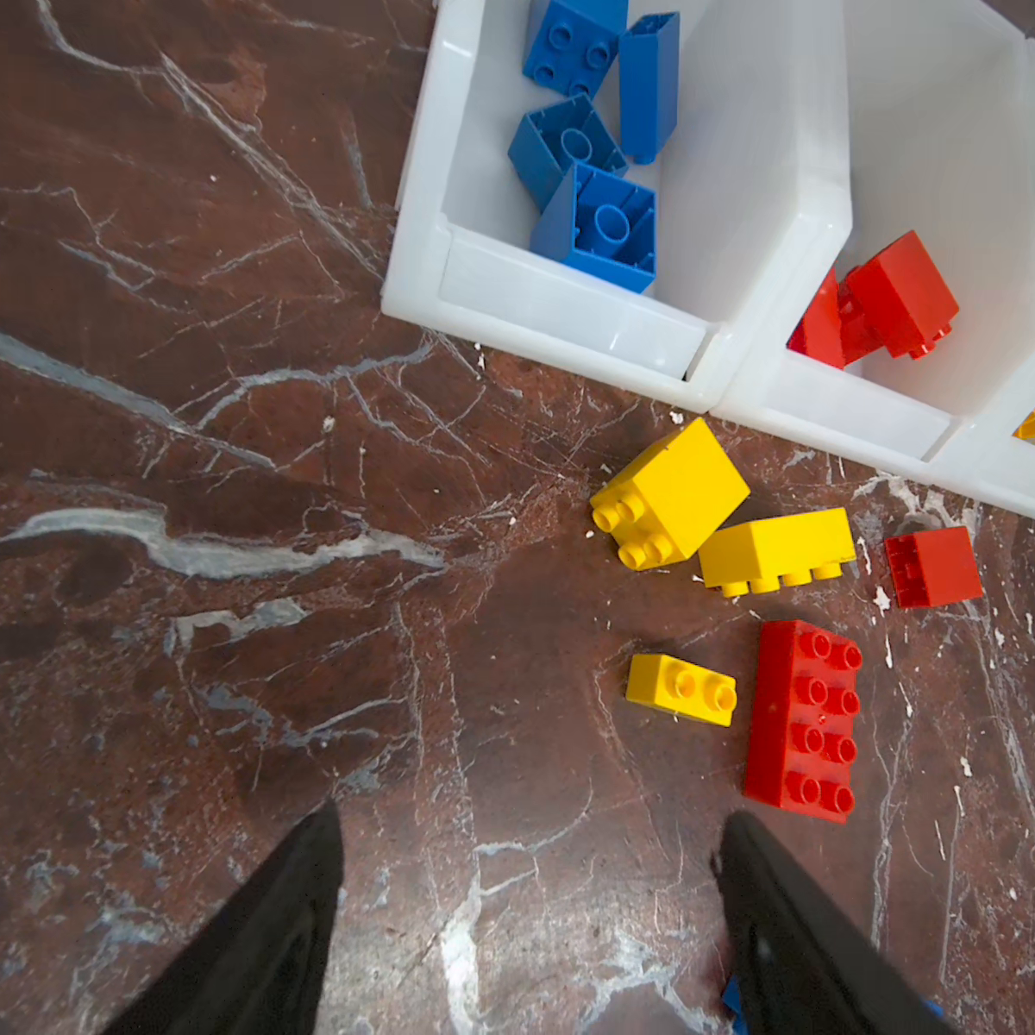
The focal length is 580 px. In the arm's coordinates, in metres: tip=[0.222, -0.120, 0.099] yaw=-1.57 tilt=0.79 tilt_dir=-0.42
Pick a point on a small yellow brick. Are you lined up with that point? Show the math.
Small yellow brick: at (681, 688)
Spot straight below the gripper: (406, 765)
Error right in the picture ~ 0.087 m
Error up in the picture ~ 0.021 m
Picture right, in the arm's axes = (cos(yaw), sin(yaw)) = (cos(-1.57), sin(-1.57)) = (0.001, -1.000)
Picture up, in the arm's axes = (-sin(yaw), cos(yaw)) = (1.000, 0.001)
Move = error right * picture right + error up * picture up = 0.087 * (0.001, -1.000) + 0.021 * (1.000, 0.001) = (0.021, -0.087) m
Goal = tip + move = (0.222, -0.120) + (0.021, -0.087) = (0.243, -0.207) m
Distance to move = sqrt(0.021**2 + (-0.087)**2) = 0.089 m
Lined up (within 0.02 m)? 0.089 >= 0.02, so no
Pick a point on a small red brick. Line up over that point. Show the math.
Small red brick: at (934, 566)
Spot straight below the gripper: (406, 765)
Error right in the picture ~ 0.230 m
Error up in the picture ~ 0.068 m
Picture right, in the arm's axes = (cos(yaw), sin(yaw)) = (cos(-1.57), sin(-1.57)) = (0.001, -1.000)
Picture up, in the arm's axes = (-sin(yaw), cos(yaw)) = (1.000, 0.001)
Move = error right * picture right + error up * picture up = 0.230 * (0.001, -1.000) + 0.068 * (1.000, 0.001) = (0.068, -0.230) m
Goal = tip + move = (0.222, -0.120) + (0.068, -0.230) = (0.290, -0.350) m
Distance to move = sqrt(0.068**2 + (-0.230)**2) = 0.240 m
Lined up to begin with (within 0.02 m)? 0.240 >= 0.02, so no
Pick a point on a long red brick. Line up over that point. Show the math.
Long red brick: at (802, 721)
Spot straight below the gripper: (406, 765)
Error right in the picture ~ 0.142 m
Error up in the picture ~ 0.009 m
Picture right, in the arm's axes = (cos(yaw), sin(yaw)) = (cos(-1.57), sin(-1.57)) = (0.001, -1.000)
Picture up, in the arm's axes = (-sin(yaw), cos(yaw)) = (1.000, 0.001)
Move = error right * picture right + error up * picture up = 0.142 * (0.001, -1.000) + 0.009 * (1.000, 0.001) = (0.009, -0.142) m
Goal = tip + move = (0.222, -0.120) + (0.009, -0.142) = (0.231, -0.262) m
Distance to move = sqrt(0.009**2 + (-0.142)**2) = 0.142 m
Lined up to begin with (within 0.02 m)? 0.142 >= 0.02, so no
